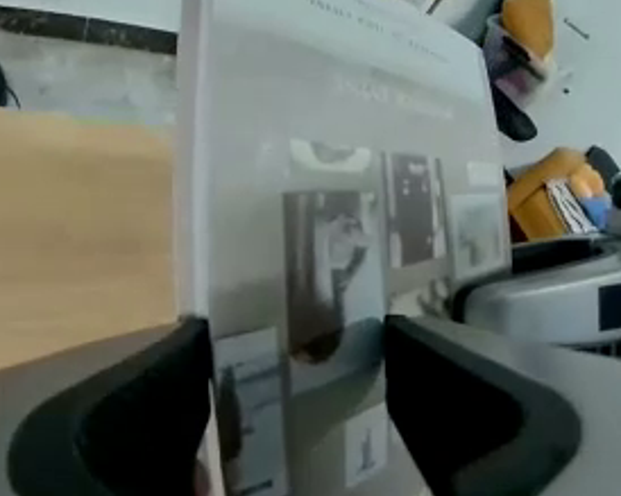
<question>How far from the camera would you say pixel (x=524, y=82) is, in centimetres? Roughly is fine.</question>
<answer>124</answer>
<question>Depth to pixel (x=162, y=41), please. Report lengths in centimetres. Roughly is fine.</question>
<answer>93</answer>
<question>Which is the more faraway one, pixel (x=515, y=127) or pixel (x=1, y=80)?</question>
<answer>pixel (x=515, y=127)</answer>
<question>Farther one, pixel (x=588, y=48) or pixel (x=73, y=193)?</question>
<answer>pixel (x=588, y=48)</answer>
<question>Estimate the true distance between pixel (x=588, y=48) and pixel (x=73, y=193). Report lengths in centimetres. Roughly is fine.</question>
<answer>217</answer>
